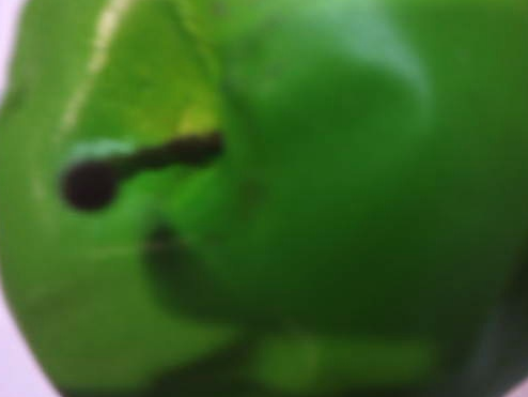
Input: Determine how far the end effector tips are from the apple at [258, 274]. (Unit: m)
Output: I'd put it at 0.057 meters.
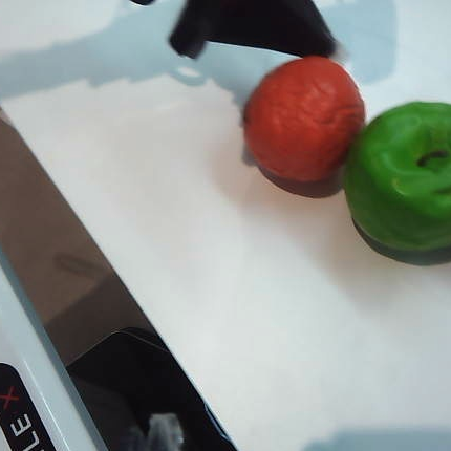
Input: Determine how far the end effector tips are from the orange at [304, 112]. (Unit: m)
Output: I'd put it at 0.221 meters.
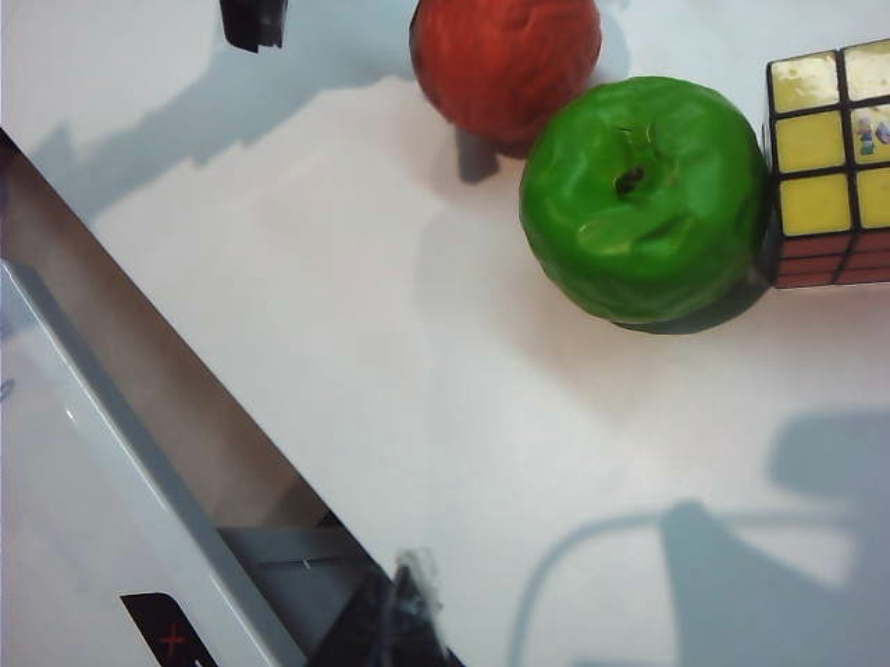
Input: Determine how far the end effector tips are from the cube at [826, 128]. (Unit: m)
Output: I'd put it at 0.171 meters.
